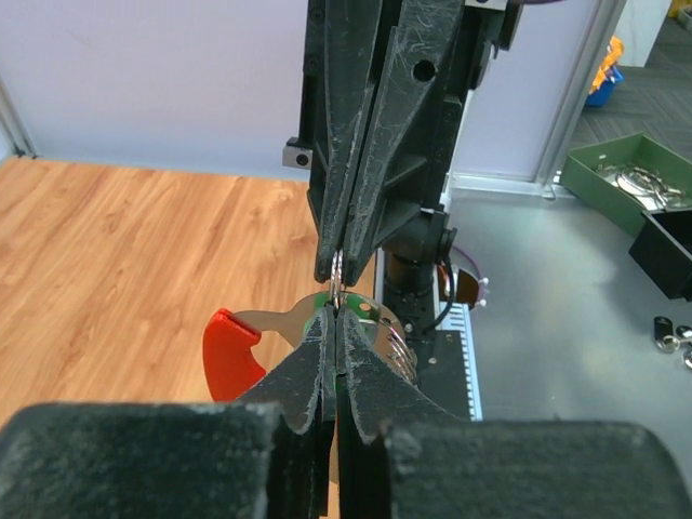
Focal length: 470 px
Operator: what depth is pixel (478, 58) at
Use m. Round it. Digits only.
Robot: 0.20
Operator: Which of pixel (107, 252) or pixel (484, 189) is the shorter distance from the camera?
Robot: pixel (107, 252)
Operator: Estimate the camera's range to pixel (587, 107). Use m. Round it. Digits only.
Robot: 3.03
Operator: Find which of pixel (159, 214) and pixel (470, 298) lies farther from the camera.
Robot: pixel (159, 214)
